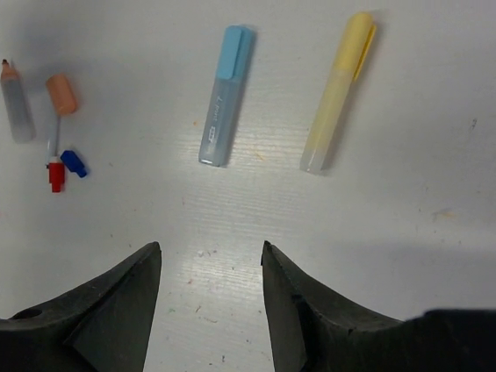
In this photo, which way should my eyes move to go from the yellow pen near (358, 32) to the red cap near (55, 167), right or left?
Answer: left
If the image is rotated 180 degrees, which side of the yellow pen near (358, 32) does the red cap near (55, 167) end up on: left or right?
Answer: right
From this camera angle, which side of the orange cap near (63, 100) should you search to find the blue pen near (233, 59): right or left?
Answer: right
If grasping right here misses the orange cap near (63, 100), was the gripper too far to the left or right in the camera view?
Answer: right
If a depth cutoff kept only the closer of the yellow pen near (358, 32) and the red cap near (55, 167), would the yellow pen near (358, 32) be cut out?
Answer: no
